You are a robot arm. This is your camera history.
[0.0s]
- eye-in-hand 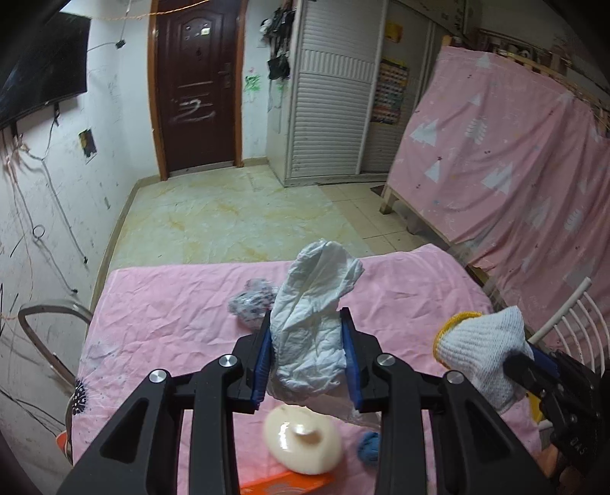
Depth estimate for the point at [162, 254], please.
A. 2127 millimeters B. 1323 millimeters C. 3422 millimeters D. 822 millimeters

B.

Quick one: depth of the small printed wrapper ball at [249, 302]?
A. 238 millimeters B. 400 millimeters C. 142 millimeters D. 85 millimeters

A.

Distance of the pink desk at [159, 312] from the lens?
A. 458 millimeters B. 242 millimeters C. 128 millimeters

B.

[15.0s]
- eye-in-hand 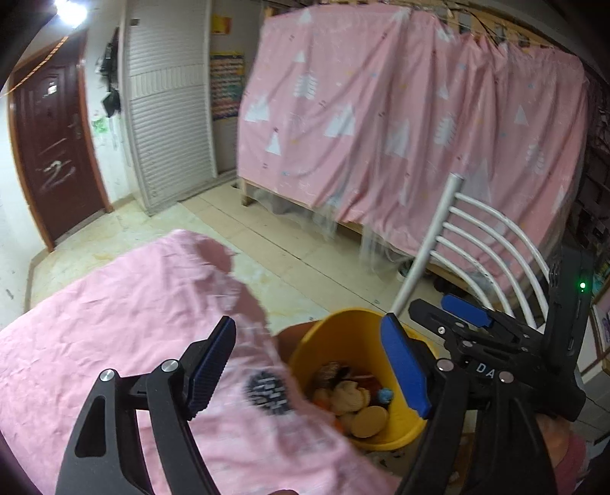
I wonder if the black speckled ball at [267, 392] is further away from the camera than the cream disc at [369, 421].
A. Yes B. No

B.

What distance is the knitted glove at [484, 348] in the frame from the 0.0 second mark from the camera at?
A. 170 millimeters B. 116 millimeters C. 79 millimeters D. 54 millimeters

B.

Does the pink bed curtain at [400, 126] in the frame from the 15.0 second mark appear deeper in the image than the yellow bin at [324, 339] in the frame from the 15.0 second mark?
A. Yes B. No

A.

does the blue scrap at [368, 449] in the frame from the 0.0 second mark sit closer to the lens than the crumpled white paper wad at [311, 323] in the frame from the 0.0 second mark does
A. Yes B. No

B.

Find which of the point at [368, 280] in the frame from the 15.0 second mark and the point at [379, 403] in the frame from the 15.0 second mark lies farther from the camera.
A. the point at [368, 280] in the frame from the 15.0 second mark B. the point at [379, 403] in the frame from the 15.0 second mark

A.

